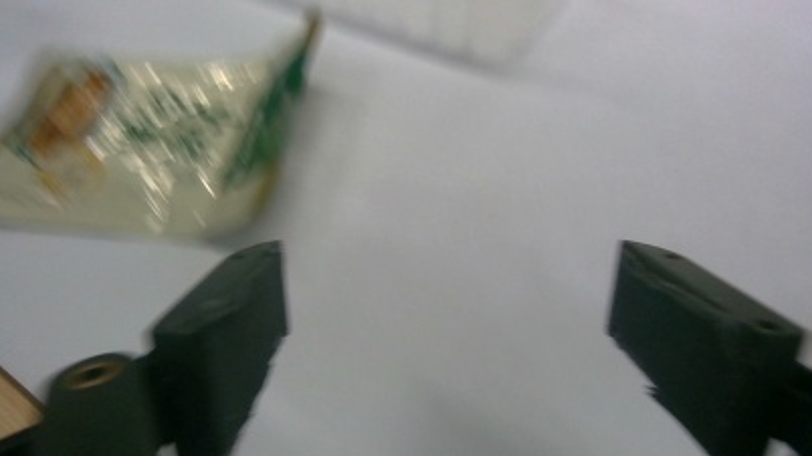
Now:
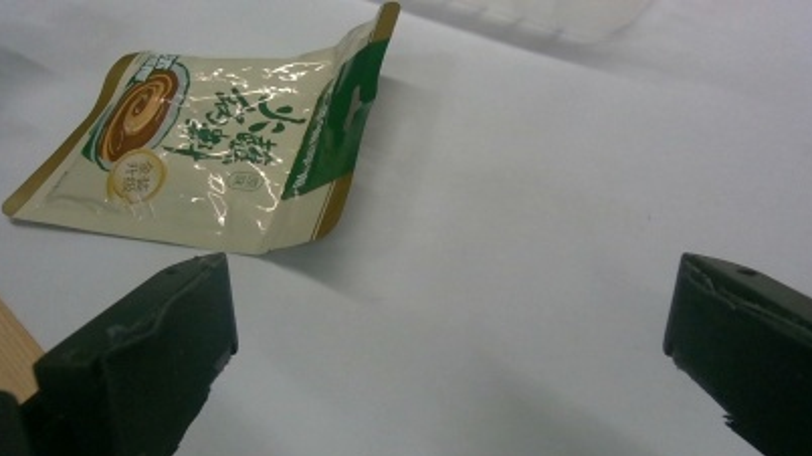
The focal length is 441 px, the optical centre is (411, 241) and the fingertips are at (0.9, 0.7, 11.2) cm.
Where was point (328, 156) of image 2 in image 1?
[262, 156]
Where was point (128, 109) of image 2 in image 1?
[63, 112]
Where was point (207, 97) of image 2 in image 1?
[145, 103]
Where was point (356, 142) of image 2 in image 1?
[286, 143]
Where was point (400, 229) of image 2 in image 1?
[328, 219]
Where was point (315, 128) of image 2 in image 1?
[253, 133]
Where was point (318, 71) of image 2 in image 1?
[256, 83]
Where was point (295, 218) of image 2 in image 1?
[232, 211]
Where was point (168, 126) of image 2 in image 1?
[106, 128]
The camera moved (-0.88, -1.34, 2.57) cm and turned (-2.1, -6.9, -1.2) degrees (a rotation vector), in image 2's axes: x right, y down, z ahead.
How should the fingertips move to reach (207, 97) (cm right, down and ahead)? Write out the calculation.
In image 1: (145, 103)
Lens distortion: small
Corrected for the turn = (145, 103) rotated by (2.1, 6.9, 1.2) degrees = (213, 89)
Disparity in y = 89 - 97 = -8 px, too small to triangulate
Depth by eye ≈ 22.2 cm
Right of the camera = (x - centre x) * depth / focal length = (207 - 411) * 22.2 / 441 = -10.3 cm
Down from the camera = (y - centre y) * depth / focal length = (97 - 241) * 22.2 / 441 = -7.2 cm
Offset = (right, down, depth) - fingertips = (-10.3, -7.2, 22.2) - (0.9, 0.7, 11.2) = (-11.2, -7.9, 11.0) cm
Between the fingers? no
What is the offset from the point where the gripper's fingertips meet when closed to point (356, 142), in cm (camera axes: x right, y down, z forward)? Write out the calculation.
In image 1: (286, 143)
Lens distortion: small, but the shift is too small to rely on once the turn is undone
Depth by eye ≈ 16.9 cm
Right of the camera = (x - centre x) * depth / focal length = (356 - 411) * 16.9 / 441 = -2.1 cm
Down from the camera = (y - centre y) * depth / focal length = (142 - 241) * 16.9 / 441 = -3.8 cm
Offset = (right, down, depth) - fingertips = (-2.1, -3.8, 16.9) - (0.9, 0.7, 11.2) = (-3.0, -4.5, 5.7) cm
Between the fingers? no
